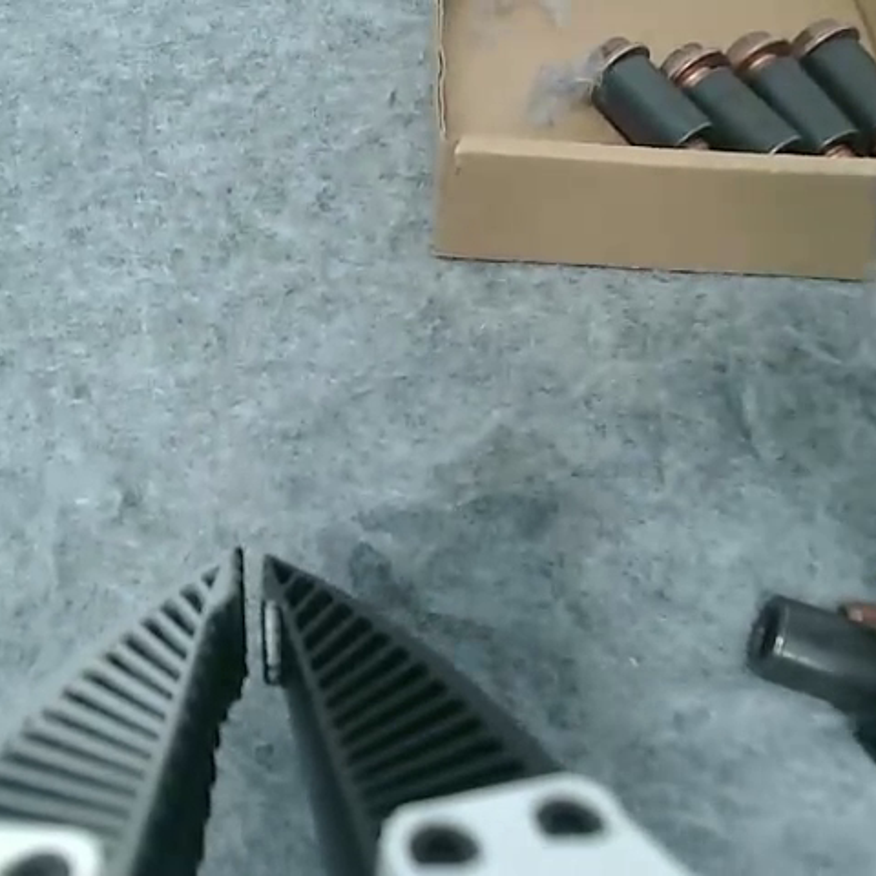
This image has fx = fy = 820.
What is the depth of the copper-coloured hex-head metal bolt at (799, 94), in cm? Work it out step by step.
True span ≈ 1.4 cm
Endpoints: (778, 111), (815, 82)
Span in pixels = sqrt((815 - 778)^2 + (111 - 82)^2) = 47 px
Distance = focal length * true span / span in pixels = 820 * 1.4 / 47 = 24.4 cm
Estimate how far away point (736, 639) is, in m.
0.17
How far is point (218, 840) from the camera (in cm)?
16.1
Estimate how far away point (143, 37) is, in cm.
26.7
